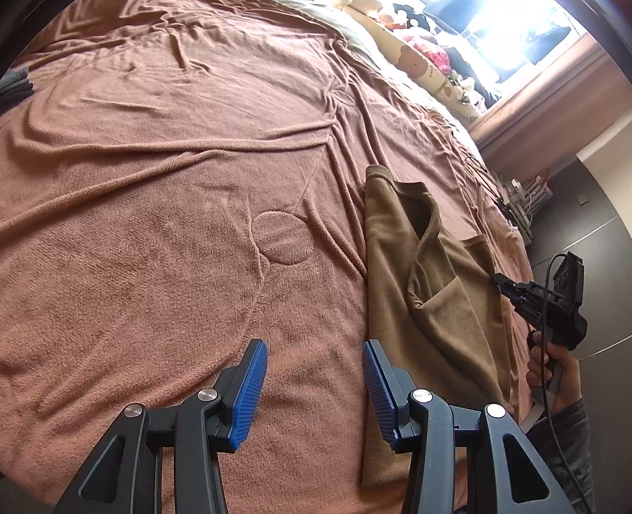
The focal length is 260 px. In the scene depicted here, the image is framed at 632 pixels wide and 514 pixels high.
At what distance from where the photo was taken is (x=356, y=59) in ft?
1.928

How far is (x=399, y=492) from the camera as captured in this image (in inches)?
5.62

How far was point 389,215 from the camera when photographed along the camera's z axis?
265 mm

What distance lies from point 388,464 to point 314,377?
9.2 cm

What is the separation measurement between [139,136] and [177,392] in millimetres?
215

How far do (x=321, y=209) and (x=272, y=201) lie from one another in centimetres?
5.2

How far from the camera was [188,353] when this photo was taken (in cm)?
13.1

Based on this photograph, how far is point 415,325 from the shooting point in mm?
214

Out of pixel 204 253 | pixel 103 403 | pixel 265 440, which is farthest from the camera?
pixel 204 253

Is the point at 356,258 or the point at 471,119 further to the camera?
the point at 471,119

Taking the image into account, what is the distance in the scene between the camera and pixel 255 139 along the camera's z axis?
255mm

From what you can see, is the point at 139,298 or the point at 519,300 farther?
the point at 519,300

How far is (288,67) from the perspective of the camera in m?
0.399

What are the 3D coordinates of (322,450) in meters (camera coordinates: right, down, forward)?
(0.005, 0.128, 0.139)

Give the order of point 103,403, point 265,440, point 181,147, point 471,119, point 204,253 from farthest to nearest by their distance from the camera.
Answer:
1. point 471,119
2. point 181,147
3. point 204,253
4. point 265,440
5. point 103,403

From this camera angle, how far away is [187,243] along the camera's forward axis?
0.163 m

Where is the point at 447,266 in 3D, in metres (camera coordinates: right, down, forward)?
(0.145, 0.008, 0.259)

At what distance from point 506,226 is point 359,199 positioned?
587 millimetres

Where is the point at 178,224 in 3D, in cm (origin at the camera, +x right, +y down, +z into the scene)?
(-9.7, -2.4, 16.6)

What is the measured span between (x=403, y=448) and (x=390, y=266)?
0.192 meters

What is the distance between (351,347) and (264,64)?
46.9cm

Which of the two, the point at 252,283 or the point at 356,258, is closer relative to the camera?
the point at 252,283

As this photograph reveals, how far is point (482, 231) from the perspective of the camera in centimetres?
52.0
